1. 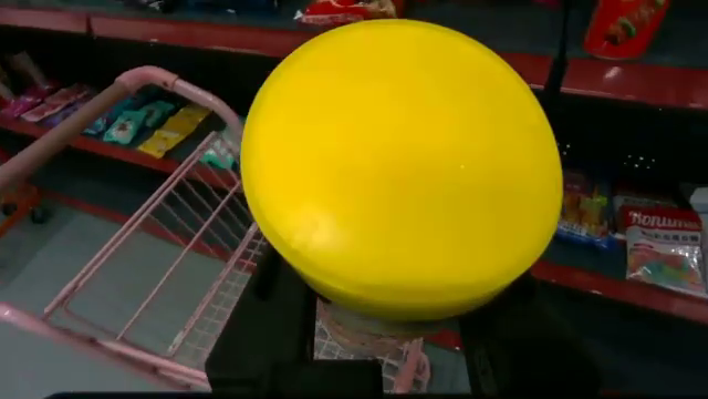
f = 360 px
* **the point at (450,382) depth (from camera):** 99.4 cm
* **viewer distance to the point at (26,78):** 141.9 cm
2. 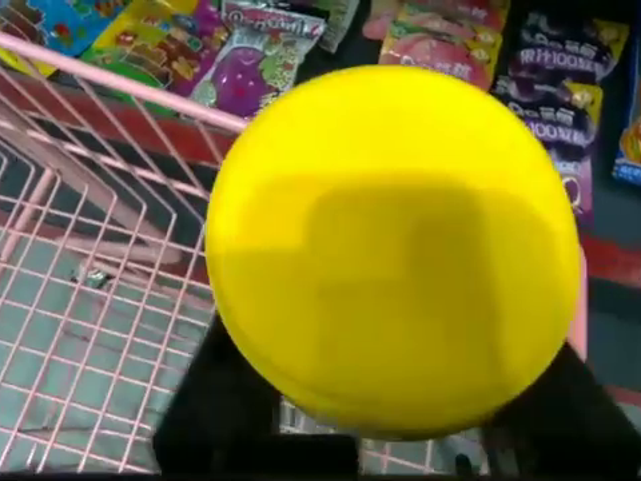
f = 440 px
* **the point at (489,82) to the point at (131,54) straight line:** 34.2 cm
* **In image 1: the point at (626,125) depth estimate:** 74.2 cm
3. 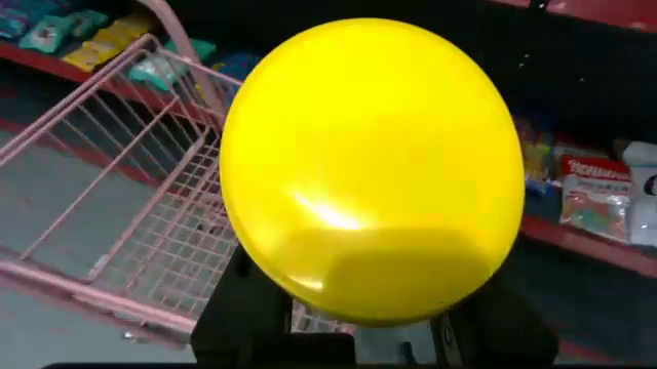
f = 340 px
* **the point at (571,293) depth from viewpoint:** 96.2 cm
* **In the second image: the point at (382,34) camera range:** 44.3 cm
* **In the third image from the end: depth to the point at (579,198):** 75.5 cm
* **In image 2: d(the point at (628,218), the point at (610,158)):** 6.4 cm
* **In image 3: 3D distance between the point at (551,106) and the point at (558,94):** 3.1 cm
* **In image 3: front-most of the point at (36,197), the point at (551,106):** The point at (551,106)
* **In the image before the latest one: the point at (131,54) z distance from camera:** 42.0 cm
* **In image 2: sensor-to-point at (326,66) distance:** 44.7 cm
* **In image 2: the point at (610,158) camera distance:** 41.0 cm
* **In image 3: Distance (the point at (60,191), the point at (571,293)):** 179.7 cm
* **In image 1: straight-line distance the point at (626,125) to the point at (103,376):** 165.5 cm
